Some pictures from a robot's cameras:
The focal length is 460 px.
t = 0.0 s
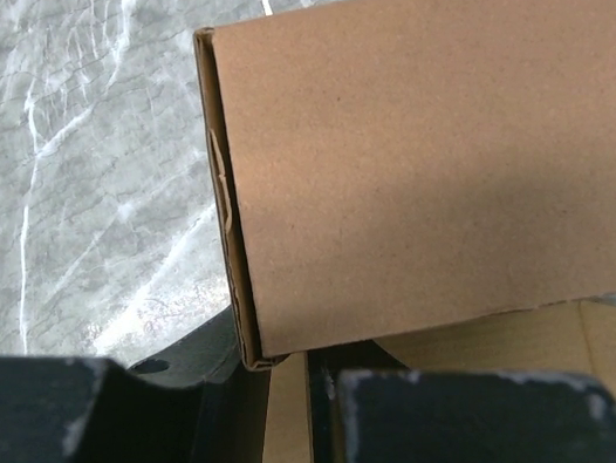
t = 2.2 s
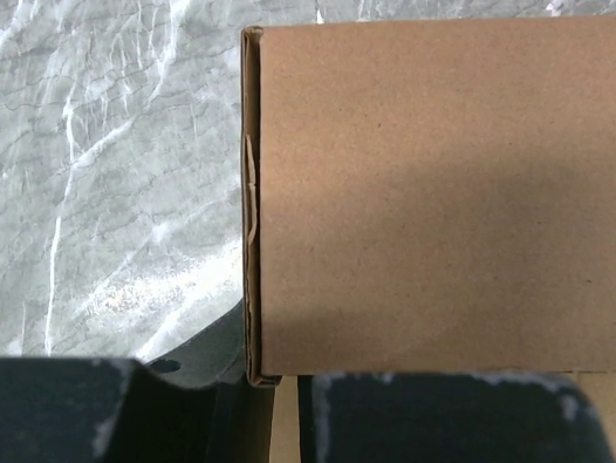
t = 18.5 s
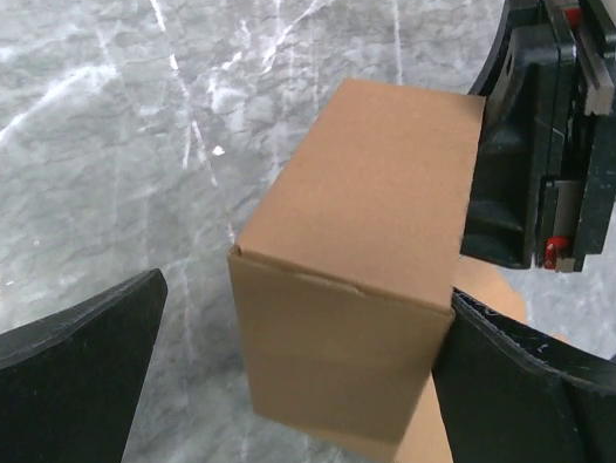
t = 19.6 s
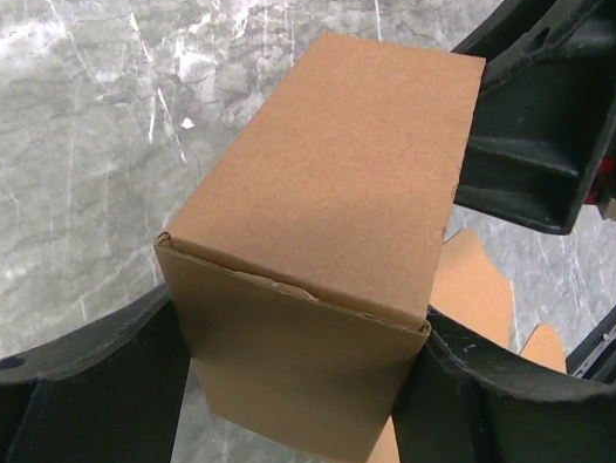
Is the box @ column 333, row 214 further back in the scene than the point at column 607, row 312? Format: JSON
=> {"result": false}
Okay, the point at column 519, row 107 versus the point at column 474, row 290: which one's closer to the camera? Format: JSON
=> {"result": "point at column 519, row 107"}
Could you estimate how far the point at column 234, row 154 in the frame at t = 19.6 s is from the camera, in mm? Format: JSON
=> {"result_mm": 116}
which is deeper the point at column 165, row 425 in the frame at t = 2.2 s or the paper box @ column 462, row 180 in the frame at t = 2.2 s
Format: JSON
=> {"result": "paper box @ column 462, row 180 in the frame at t = 2.2 s"}
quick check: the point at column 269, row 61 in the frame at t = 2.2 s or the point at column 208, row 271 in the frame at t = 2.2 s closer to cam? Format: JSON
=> {"result": "point at column 269, row 61 in the frame at t = 2.2 s"}
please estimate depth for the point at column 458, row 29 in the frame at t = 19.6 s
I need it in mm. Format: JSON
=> {"result_mm": 392}
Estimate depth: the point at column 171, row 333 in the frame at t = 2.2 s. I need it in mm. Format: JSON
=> {"result_mm": 173}
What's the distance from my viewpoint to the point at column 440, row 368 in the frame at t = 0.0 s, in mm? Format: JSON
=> {"result_mm": 166}
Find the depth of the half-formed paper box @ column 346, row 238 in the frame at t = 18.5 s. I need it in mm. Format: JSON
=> {"result_mm": 123}
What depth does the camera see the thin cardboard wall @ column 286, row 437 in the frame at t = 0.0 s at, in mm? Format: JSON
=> {"result_mm": 169}
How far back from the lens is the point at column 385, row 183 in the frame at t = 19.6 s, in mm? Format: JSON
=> {"result_mm": 110}
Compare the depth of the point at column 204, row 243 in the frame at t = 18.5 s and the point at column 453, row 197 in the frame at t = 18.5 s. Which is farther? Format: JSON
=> {"result": "point at column 204, row 243 in the frame at t = 18.5 s"}
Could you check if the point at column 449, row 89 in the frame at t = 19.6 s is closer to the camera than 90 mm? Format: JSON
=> {"result": false}
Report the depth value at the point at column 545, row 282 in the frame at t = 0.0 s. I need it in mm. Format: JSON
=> {"result_mm": 71}
